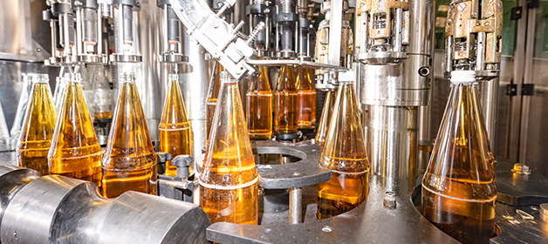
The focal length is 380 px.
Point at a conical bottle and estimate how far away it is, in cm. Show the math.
Location: (229, 162)
Endpoints: (226, 71), (229, 221)
Span in pixels = sqrt((229 - 226)^2 + (221 - 71)^2) = 150 px
True span ≈ 21.9 cm
Depth = focal length * true span / span in pixels = 380 * 21.9 / 150 = 55.5 cm
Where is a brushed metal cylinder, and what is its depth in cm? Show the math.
Location: (393, 141)
Endpoints: (391, 106), (395, 179)
Span in pixels = sqrt((395 - 391)^2 + (179 - 106)^2) = 73 px
True span ≈ 14.8 cm
Depth = focal length * true span / span in pixels = 380 * 14.8 / 73 = 77.0 cm
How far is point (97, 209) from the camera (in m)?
0.51
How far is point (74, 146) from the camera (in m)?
0.64
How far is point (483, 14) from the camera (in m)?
0.66
